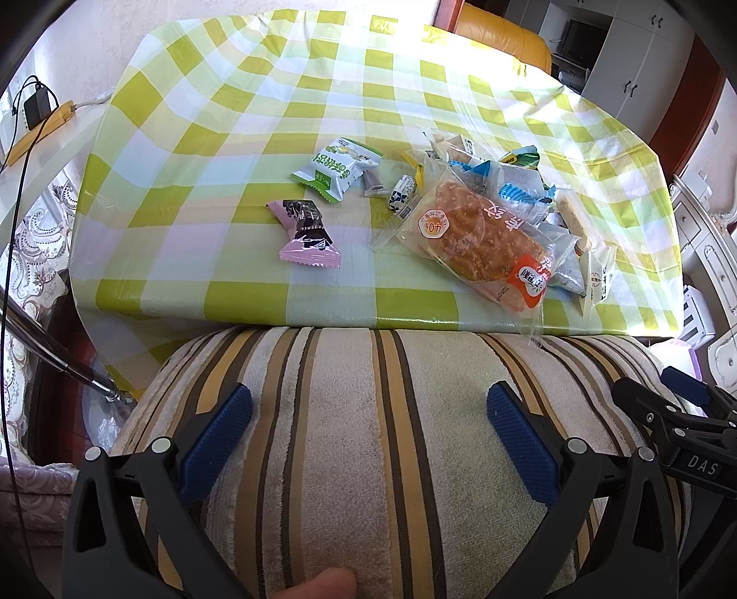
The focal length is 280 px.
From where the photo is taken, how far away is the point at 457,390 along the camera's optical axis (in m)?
0.117

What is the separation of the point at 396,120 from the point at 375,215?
0.236 meters

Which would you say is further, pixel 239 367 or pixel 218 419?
pixel 239 367

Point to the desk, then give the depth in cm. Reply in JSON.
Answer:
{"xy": [231, 115], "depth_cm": 28.4}

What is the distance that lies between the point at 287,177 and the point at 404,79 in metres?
0.385

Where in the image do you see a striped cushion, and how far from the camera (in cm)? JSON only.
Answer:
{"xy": [369, 438], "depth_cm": 9.6}

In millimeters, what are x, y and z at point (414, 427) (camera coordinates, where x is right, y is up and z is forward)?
(17, -46, 101)

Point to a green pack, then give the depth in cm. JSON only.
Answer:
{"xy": [339, 168], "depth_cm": 21.5}

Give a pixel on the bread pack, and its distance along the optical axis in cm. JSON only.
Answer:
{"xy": [484, 244], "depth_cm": 16.2}

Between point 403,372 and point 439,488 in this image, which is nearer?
point 439,488

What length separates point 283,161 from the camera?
0.254 meters

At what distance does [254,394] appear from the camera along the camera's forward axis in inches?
4.41

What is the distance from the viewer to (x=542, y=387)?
0.120 m

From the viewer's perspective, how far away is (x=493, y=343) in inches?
6.11

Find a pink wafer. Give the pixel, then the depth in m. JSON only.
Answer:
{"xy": [307, 235], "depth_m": 0.168}

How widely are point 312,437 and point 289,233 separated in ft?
0.491

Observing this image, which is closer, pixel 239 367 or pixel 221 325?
pixel 239 367

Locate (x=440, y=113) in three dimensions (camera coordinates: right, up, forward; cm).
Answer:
(12.0, 33.1, 39.5)

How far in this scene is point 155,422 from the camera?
91 millimetres

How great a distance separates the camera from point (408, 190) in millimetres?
222

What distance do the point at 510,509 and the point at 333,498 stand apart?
5.9 cm

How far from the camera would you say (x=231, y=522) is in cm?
6.2
